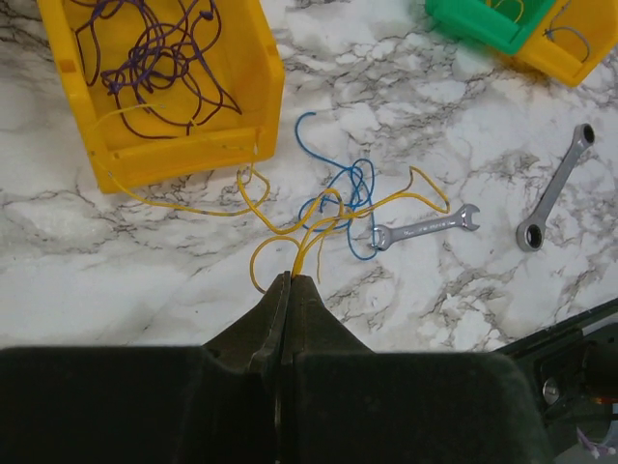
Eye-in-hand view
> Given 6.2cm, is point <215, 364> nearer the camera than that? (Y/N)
Y
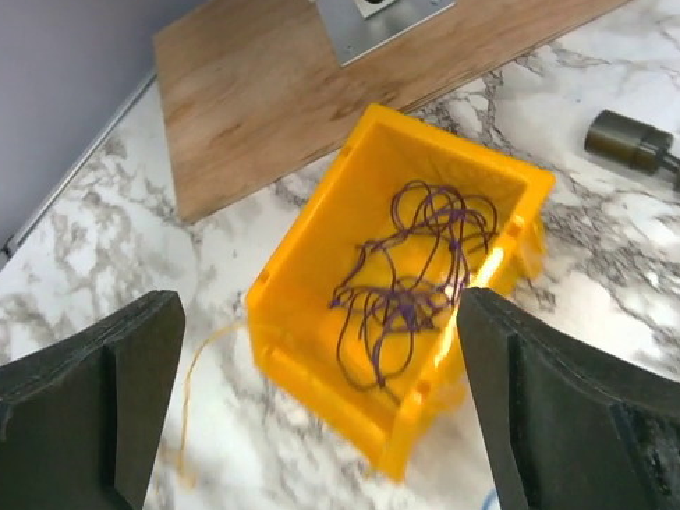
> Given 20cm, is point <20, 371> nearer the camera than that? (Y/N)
Y
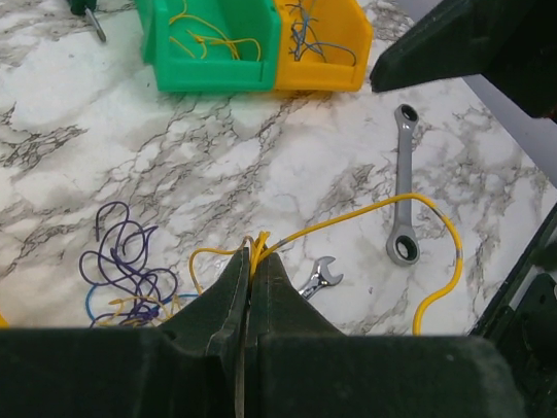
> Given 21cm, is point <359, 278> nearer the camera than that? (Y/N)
N
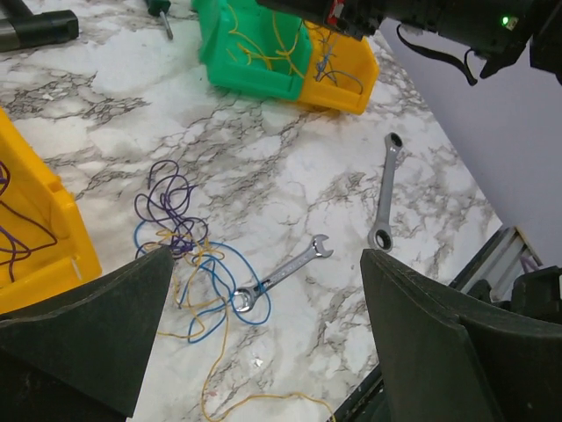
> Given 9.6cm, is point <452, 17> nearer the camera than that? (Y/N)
N
